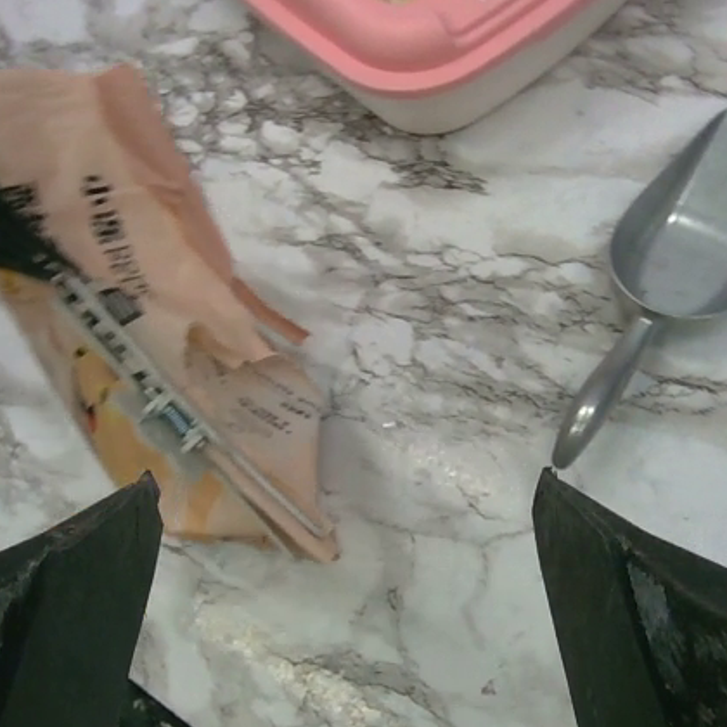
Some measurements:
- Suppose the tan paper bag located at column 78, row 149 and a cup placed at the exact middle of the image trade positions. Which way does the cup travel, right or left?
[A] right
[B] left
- B
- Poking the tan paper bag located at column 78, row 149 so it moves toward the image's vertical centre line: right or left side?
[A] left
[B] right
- A
